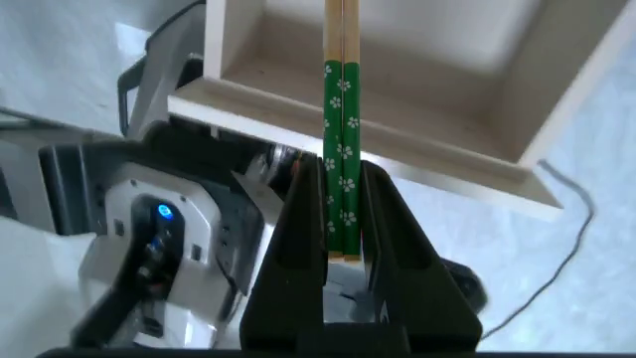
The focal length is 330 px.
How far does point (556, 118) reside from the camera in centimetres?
29.4

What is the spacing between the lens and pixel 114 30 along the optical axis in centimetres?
82.6

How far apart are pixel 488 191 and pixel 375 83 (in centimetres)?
20.3

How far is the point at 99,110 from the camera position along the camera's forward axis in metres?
0.995

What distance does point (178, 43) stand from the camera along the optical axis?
568mm

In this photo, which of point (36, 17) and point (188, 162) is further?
point (36, 17)

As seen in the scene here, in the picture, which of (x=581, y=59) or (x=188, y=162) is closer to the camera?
(x=581, y=59)

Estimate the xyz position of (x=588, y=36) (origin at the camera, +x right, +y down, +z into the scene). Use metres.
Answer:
(0.236, -0.122, 0.276)

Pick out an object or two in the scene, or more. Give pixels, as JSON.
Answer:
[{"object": "chopsticks", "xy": [334, 150]}]

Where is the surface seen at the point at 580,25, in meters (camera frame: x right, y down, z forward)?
(0.240, -0.138, 0.289)

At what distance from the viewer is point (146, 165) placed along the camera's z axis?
367 millimetres

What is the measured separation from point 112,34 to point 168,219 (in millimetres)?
702

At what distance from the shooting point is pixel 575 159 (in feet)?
2.679

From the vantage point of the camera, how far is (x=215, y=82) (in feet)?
1.057

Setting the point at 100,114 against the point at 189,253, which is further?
the point at 100,114

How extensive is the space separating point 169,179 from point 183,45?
1.060 ft

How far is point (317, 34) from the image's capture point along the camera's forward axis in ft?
1.336

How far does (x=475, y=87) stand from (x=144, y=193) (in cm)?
42.5
